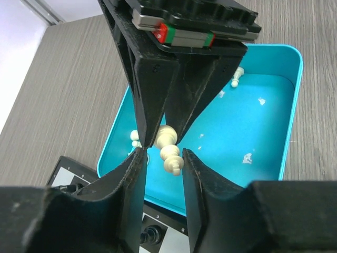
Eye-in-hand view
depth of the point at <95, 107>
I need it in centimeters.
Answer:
Roughly 34.8 cm.
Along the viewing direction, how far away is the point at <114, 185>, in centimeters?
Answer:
Roughly 8.1 cm.
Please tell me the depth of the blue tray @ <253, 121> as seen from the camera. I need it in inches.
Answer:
Roughly 9.5 in.
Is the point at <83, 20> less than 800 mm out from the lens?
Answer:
Yep.
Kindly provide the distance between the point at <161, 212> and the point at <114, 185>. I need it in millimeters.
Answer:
Roughly 166 mm.
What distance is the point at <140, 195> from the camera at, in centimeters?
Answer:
Roughly 9.6 cm.
